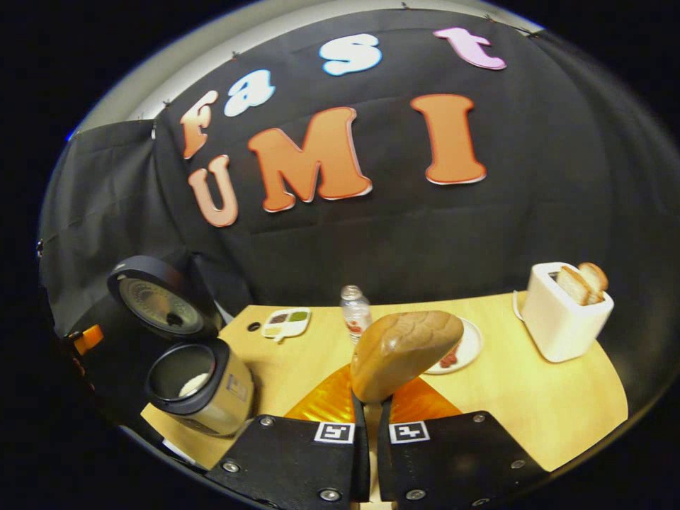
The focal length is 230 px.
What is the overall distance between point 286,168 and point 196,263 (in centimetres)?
78.0

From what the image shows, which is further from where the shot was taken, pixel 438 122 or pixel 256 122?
pixel 256 122

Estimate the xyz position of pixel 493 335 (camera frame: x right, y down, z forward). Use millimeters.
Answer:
(355, 216, 414)

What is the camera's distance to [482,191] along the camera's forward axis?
51.1 centimetres

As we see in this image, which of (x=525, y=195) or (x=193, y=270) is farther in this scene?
(x=193, y=270)

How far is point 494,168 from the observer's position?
0.472m

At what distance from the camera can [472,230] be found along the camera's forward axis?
0.563 meters

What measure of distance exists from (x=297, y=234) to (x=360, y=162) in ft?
1.092

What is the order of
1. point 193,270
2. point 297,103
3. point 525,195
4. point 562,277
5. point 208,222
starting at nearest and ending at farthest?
point 562,277 → point 525,195 → point 297,103 → point 208,222 → point 193,270

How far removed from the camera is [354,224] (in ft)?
2.213

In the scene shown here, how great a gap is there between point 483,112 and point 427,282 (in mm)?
621

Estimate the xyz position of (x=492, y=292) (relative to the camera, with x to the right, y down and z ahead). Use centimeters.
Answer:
(48.9, 13.9, 60.5)

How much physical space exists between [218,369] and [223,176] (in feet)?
2.419

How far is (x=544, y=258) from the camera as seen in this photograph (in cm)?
49.9

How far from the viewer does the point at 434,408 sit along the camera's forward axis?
0.247 ft

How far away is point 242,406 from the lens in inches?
12.47

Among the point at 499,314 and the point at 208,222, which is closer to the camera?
the point at 499,314

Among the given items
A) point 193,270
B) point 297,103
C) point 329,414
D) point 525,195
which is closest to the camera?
point 329,414

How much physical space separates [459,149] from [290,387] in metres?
0.802

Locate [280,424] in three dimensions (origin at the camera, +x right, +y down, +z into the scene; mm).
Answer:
(-26, 74, 63)

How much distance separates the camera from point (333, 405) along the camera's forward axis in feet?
0.278

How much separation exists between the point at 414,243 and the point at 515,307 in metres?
0.369

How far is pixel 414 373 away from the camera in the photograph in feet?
0.254
